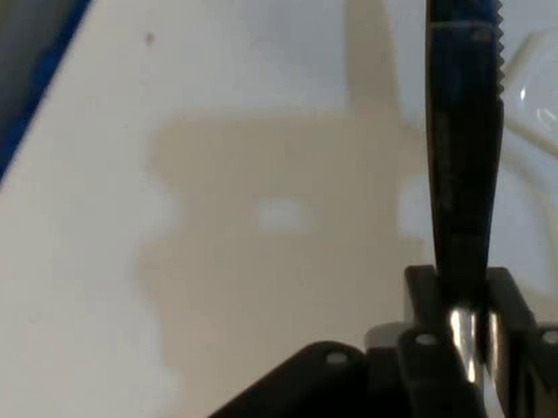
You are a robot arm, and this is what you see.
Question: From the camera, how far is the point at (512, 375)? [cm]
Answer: 14.7 centimeters

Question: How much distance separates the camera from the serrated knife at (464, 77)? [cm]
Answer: 15.5 centimeters

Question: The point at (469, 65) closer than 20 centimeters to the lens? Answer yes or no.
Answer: yes

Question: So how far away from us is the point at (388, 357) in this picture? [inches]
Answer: 5.6 inches

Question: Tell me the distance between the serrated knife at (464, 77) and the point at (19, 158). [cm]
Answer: 21.2 centimeters

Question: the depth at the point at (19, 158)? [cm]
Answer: 31.8 centimeters

